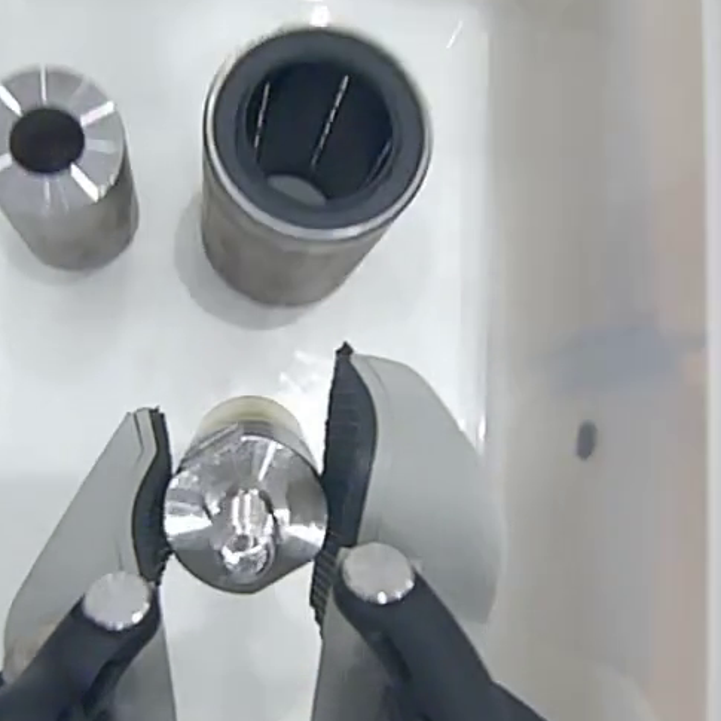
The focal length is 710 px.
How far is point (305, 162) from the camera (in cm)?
20.1
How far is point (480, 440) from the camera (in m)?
0.23
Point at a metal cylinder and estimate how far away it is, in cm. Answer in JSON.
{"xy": [314, 118], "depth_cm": 18.0}
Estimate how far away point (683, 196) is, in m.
0.14
